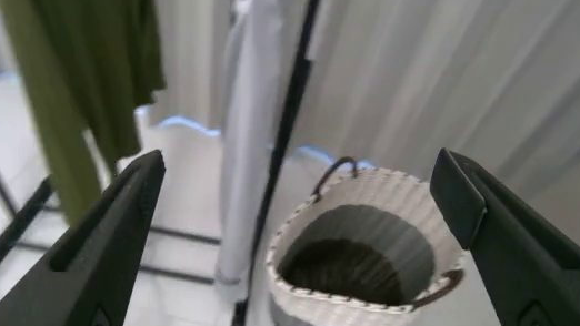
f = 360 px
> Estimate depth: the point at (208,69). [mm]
It's 1390 millimetres away.
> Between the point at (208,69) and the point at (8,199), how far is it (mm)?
798 millimetres or so.
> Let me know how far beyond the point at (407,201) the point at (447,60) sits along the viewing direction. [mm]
Estimated 243 millimetres.
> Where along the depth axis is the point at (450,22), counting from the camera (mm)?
The depth is 1169 millimetres.
